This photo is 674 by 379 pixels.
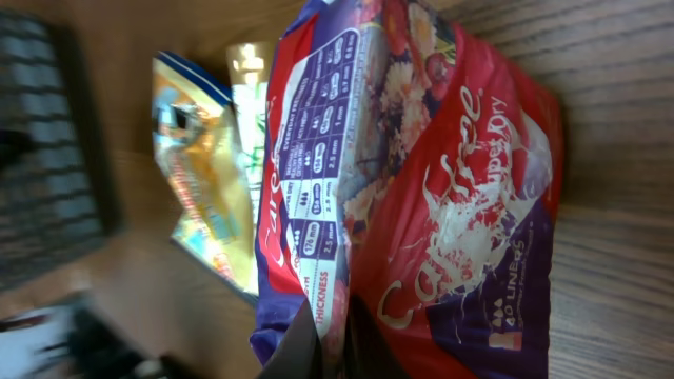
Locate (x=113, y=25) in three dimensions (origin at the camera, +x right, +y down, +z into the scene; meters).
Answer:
(-0.279, -0.205, 0.427)

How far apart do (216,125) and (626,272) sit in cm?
26.4

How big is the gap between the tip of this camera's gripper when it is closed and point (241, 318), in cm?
35.4

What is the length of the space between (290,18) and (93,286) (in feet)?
2.791

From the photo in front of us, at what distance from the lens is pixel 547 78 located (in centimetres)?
16.7

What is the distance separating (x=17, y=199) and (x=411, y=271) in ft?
1.767

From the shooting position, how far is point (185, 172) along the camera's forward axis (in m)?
0.275

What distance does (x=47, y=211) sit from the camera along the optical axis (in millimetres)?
457

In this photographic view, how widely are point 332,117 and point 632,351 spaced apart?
20.4 cm

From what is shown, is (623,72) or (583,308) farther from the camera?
(583,308)

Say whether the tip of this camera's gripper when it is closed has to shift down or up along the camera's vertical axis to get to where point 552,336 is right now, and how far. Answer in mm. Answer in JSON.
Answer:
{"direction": "down", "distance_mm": 51}

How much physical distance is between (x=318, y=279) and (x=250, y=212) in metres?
0.246

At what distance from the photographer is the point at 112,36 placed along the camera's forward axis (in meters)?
0.436

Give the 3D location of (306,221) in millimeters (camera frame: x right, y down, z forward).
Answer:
(-6, 8, 81)

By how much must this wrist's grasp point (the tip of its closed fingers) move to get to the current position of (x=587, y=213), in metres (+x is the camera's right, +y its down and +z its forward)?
(0.127, -0.022, 0.075)

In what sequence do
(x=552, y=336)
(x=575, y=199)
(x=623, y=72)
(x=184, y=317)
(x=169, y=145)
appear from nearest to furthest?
(x=623, y=72), (x=575, y=199), (x=552, y=336), (x=169, y=145), (x=184, y=317)

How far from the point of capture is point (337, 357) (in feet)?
0.235

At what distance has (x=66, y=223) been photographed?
47.8 cm

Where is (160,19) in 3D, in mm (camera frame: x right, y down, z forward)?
(-184, -179, 360)

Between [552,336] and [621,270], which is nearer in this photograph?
[621,270]

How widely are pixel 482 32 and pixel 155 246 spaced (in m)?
0.514

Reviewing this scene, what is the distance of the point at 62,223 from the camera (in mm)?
473

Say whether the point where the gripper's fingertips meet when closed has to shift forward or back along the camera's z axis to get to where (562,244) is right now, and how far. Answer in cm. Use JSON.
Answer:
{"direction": "forward", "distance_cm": 8.6}

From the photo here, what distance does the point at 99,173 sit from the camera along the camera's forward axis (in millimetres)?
514

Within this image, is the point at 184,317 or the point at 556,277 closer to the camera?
the point at 556,277

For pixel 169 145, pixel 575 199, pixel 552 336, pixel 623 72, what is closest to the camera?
pixel 623 72

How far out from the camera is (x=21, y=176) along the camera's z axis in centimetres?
43.0
